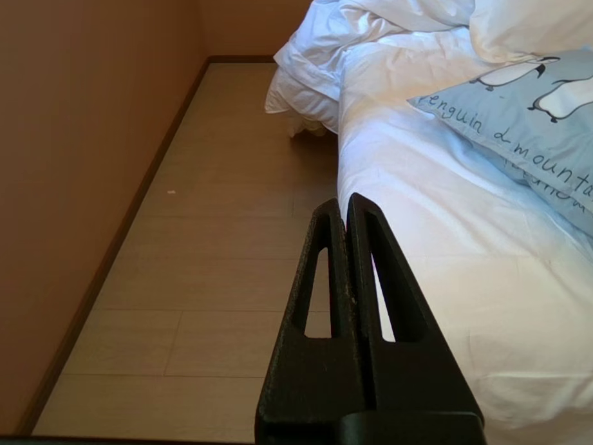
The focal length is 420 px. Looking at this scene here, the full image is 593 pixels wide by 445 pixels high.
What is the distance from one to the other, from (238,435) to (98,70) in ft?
3.796

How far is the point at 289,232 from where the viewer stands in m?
1.461

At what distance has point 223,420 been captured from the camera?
3.228 ft

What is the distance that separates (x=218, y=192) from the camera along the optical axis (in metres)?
1.643

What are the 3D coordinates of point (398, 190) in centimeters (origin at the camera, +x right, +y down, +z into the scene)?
(16.0, -5.0, 64.6)

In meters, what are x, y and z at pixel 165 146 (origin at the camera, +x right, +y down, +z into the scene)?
(-0.579, -0.338, 1.863)

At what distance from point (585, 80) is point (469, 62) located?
45.3 centimetres

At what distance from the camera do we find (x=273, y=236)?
1448mm

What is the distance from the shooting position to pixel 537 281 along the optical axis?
19.62 inches

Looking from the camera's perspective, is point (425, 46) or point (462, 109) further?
point (425, 46)

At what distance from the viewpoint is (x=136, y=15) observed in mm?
1609

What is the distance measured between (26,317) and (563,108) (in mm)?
1164

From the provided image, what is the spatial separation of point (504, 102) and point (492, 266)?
0.895ft

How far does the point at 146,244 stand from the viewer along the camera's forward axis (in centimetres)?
144.0

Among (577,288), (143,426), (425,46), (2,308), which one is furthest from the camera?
(425,46)

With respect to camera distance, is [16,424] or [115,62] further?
[115,62]

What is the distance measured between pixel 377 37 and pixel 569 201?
77.3 cm

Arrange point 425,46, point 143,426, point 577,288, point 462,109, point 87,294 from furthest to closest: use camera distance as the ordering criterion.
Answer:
point 87,294
point 425,46
point 143,426
point 462,109
point 577,288

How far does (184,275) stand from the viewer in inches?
52.36

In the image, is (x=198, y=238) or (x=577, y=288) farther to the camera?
(x=198, y=238)

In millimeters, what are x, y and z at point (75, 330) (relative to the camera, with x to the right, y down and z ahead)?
(-614, 301, 1160)

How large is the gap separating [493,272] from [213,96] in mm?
2027

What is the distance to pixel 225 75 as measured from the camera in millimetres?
2461
